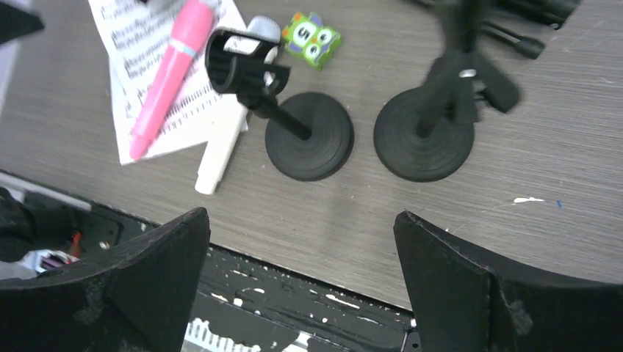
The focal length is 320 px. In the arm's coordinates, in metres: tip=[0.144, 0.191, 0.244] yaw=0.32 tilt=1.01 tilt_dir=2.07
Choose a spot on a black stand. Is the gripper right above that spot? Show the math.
Black stand: pixel (310, 133)
Going straight down, the gripper lands at: (358, 217)
Offset right in the image: about -0.052 m
Offset up in the image: about 0.098 m
Image right, in the arm's axes = (cos(yaw), sin(yaw)) = (cos(0.32), sin(0.32)) = (0.949, 0.315)
Image up, in the arm's axes = (-sin(yaw), cos(yaw)) = (-0.315, 0.949)
Move = offset right * image right + offset up * image up = -0.052 * (0.949, 0.315) + 0.098 * (-0.315, 0.949) = (-0.080, 0.077) m
New position = tip + move = (0.144, 0.191) + (-0.080, 0.077) = (0.064, 0.268) m
Distance to move = sqrt((-0.080)^2 + 0.077^2) = 0.111 m
Lined up (within 0.02 m)? 0.111 >= 0.02, so no
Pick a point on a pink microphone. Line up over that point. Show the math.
Pink microphone: pixel (191, 31)
Going straight down, the gripper lands at: (358, 217)
Offset right in the image: about -0.210 m
Offset up in the image: about 0.244 m
Image right, in the arm's axes = (cos(yaw), sin(yaw)) = (cos(0.32), sin(0.32)) = (0.949, 0.315)
Image up, in the arm's axes = (-sin(yaw), cos(yaw)) = (-0.315, 0.949)
Move = offset right * image right + offset up * image up = -0.210 * (0.949, 0.315) + 0.244 * (-0.315, 0.949) = (-0.276, 0.165) m
New position = tip + move = (0.144, 0.191) + (-0.276, 0.165) = (-0.132, 0.356) m
Distance to move = sqrt((-0.276)^2 + 0.165^2) = 0.322 m
Lined up to begin with (within 0.02 m)? 0.322 >= 0.02, so no
